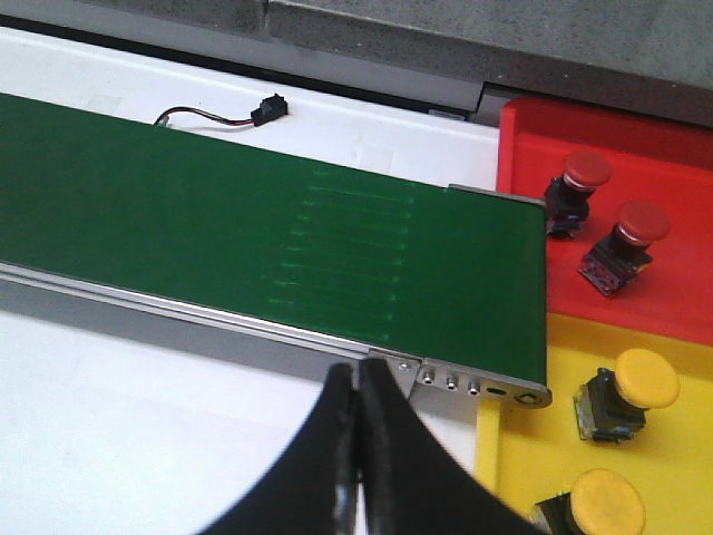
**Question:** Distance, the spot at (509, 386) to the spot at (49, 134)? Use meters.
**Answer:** 0.381

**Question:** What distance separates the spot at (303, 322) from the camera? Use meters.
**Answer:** 0.346

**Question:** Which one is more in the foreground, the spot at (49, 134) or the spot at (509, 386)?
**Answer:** spot at (509, 386)

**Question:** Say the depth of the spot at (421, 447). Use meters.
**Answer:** 0.079

